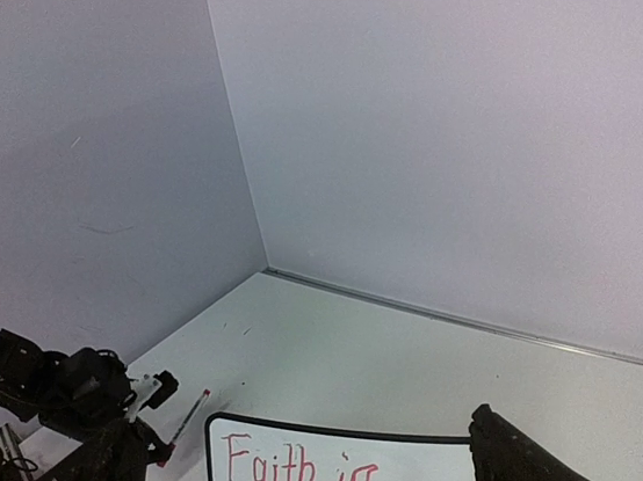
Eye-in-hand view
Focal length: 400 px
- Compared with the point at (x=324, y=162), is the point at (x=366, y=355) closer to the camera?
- Yes.
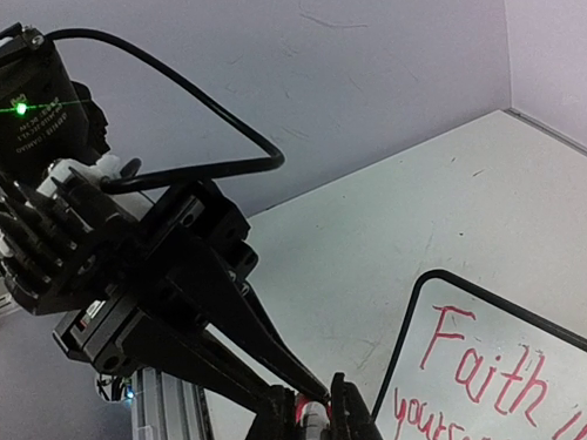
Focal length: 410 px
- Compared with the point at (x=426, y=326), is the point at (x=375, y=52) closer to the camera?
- No.
